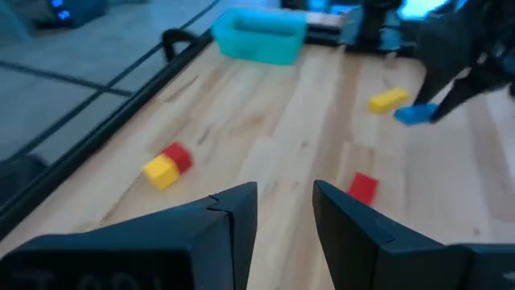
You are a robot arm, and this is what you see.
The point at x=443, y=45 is 0.173 metres above the table.
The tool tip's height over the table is 0.201 metres.
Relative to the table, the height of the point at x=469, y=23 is 0.191 metres.
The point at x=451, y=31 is 0.186 metres above the table.
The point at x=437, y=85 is 0.110 metres above the table.
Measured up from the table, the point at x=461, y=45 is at 0.173 metres.
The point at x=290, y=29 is 0.034 metres above the table.
